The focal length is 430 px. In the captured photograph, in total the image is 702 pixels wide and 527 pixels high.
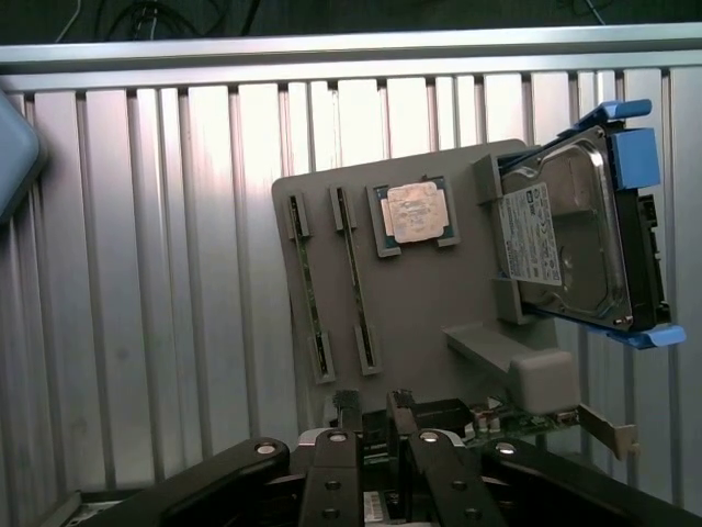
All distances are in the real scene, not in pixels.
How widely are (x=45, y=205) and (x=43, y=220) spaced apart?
1.1cm

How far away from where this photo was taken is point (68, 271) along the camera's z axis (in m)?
0.341

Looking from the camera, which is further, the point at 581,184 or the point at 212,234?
the point at 212,234

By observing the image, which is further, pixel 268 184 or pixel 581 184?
pixel 268 184

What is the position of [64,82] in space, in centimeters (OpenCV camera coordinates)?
(-22.6, -14.7, 33.8)

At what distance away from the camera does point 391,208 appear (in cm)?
33.0

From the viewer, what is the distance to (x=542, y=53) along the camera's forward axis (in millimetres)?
356

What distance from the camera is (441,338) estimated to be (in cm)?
34.7

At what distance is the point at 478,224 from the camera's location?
346 millimetres

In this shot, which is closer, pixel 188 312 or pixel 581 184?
pixel 581 184

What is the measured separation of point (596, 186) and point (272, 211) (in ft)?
0.748

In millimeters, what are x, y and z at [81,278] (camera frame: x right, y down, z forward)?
(-214, 7, 341)

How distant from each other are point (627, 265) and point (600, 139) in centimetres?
6.1

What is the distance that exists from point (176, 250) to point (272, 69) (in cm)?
16.4

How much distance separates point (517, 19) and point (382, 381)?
4.093 ft

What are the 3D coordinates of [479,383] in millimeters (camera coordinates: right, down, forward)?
(106, 93, 350)

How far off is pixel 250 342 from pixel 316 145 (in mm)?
167

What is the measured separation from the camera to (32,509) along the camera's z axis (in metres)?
0.346

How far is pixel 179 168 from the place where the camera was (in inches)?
13.52

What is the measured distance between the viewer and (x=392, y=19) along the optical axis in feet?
3.864

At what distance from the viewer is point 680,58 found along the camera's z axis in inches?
14.06
